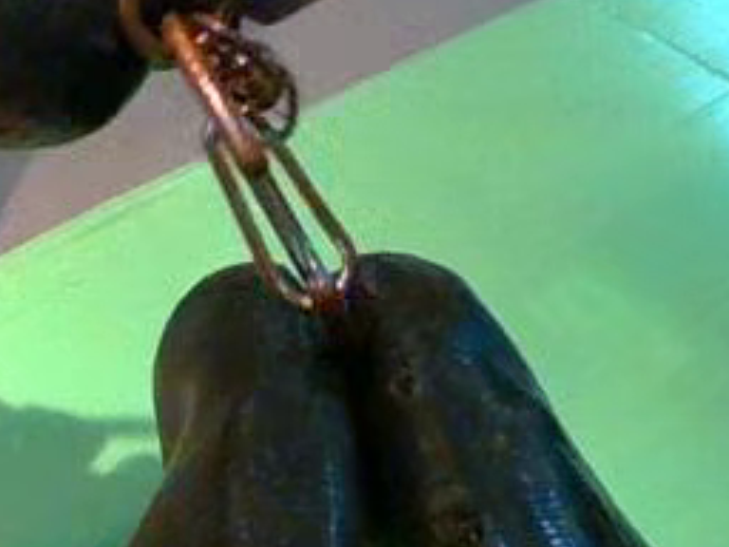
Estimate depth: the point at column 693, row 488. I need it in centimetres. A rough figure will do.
Roughly 32 cm from the viewpoint.
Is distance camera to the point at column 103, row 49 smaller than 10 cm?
yes
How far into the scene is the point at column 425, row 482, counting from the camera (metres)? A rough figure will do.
Approximately 0.07 m.
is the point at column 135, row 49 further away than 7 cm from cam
yes
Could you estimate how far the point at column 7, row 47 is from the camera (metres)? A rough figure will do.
The camera is 0.08 m from the point at column 7, row 47.
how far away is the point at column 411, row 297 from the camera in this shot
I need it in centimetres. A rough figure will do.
Around 9 cm.
